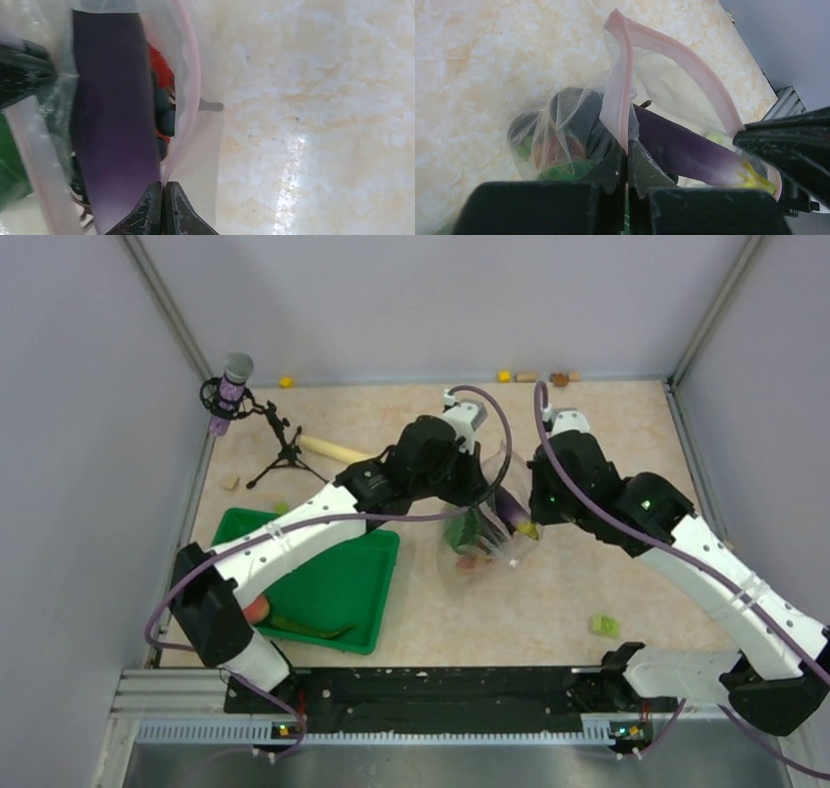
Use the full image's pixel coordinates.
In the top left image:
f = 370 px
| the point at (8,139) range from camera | 17.5 centimetres. |
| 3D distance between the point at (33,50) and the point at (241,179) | 28.4 centimetres. |
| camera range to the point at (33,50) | 15.6 centimetres. |
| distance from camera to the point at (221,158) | 39.9 centimetres. |
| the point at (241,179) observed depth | 39.9 centimetres. |
